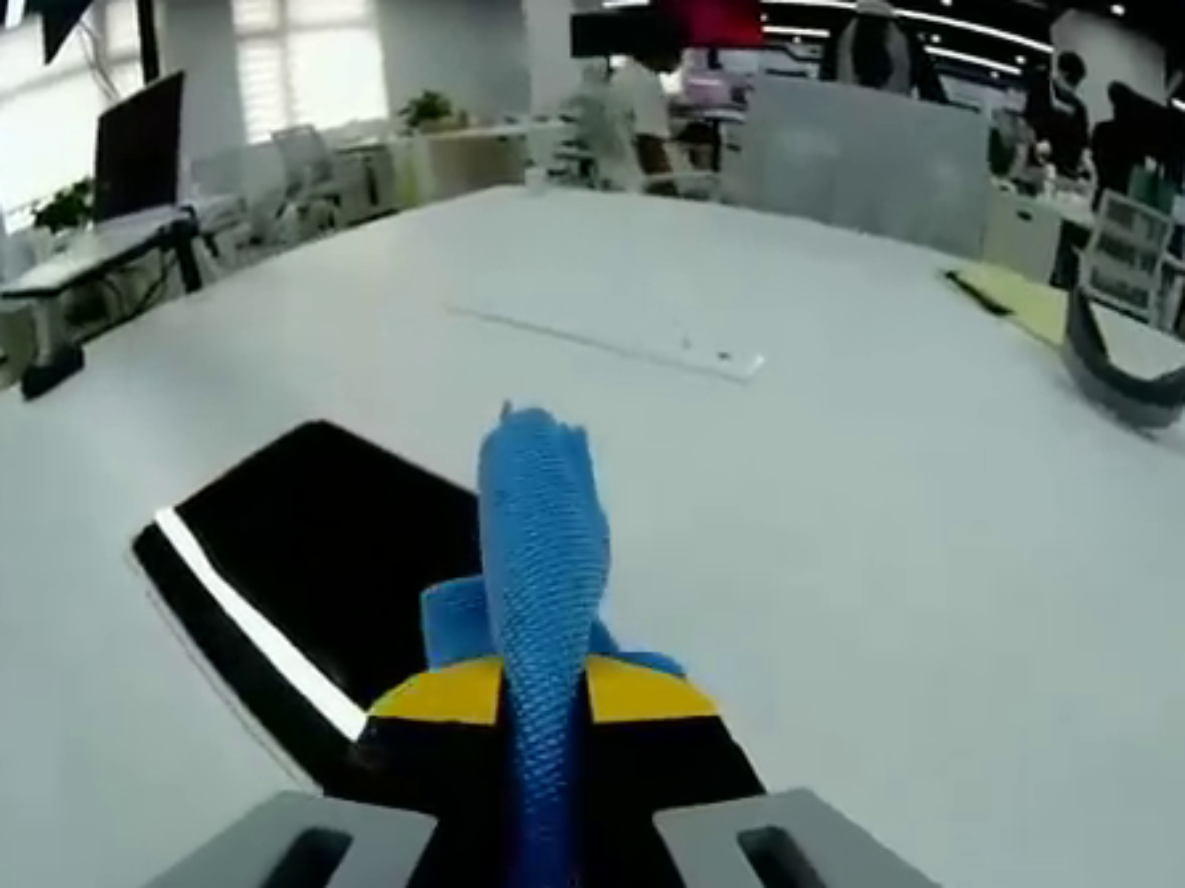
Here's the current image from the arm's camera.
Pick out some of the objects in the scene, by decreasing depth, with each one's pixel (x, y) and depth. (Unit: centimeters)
- white office chair: [330, 192]; 399.5 cm
- green potted plant: [430, 110]; 386.8 cm
- green potted plant: [67, 210]; 193.1 cm
- black computer monitor: [139, 139]; 69.8 cm
- black tablet: [300, 573]; 24.8 cm

